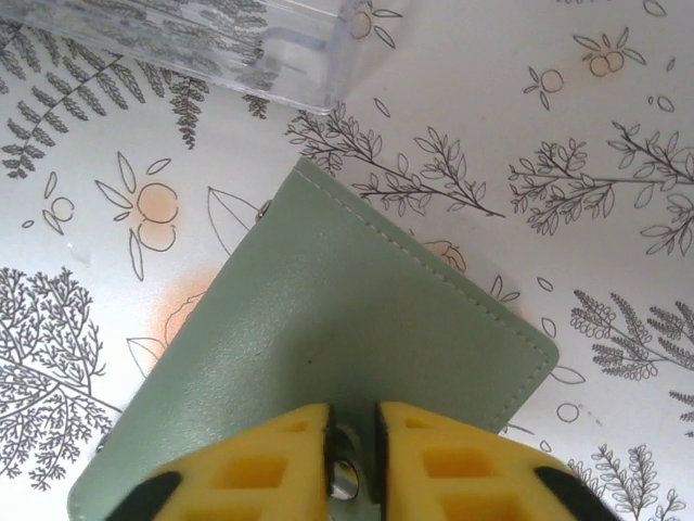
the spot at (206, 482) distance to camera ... 6 centimeters
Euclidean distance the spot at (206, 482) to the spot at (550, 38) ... 12 centimeters
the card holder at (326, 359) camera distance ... 9 centimeters
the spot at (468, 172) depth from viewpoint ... 11 centimeters
